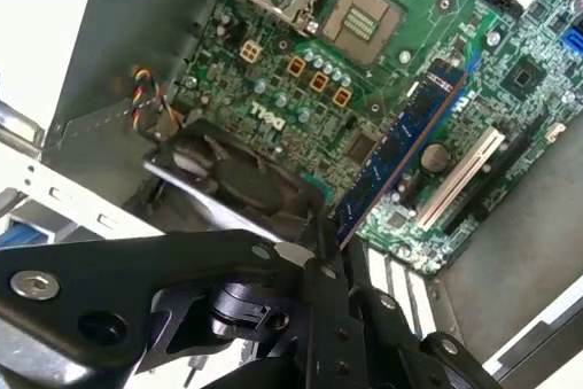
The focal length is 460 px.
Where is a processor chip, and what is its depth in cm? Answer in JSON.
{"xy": [364, 18], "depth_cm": 29.0}
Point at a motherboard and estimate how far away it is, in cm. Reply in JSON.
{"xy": [496, 62], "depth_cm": 29.8}
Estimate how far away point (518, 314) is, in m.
0.269
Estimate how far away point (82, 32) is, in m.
0.178
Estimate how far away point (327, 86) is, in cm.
31.2
